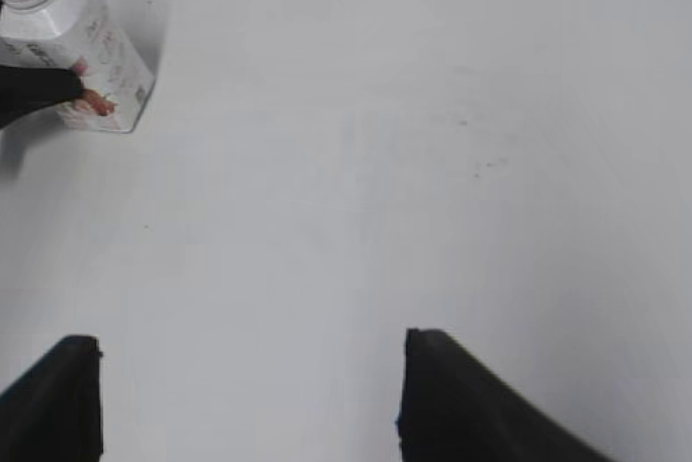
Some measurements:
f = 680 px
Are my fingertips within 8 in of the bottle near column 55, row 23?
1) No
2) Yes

1

